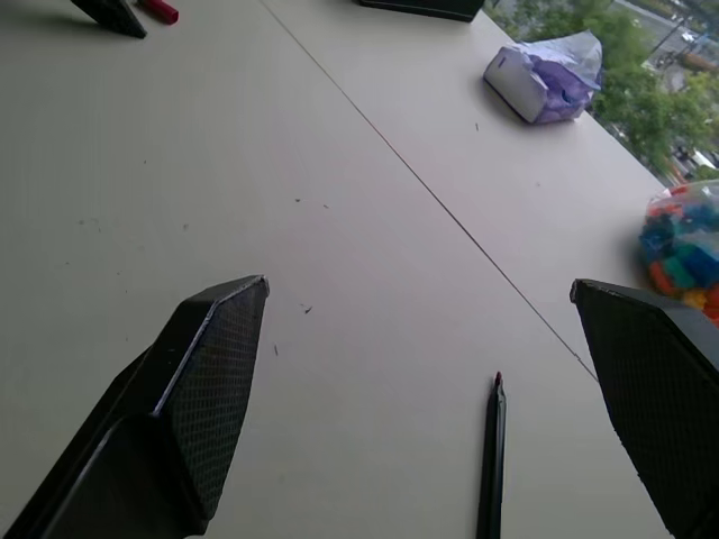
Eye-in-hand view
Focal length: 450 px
**i need the depth for the spot at (372,174)
Answer in a sentence.**
The spot at (372,174) sits 31.4 centimetres from the camera.

**please estimate depth for the spot at (698,285)
Answer in a sentence.**
The depth at the spot at (698,285) is 34.5 centimetres.

**Pick the farther one: the spot at (248,359) or the spot at (677,400). Answer in a sentence.**
As for the spot at (248,359) and the spot at (677,400), the farther away is the spot at (248,359).

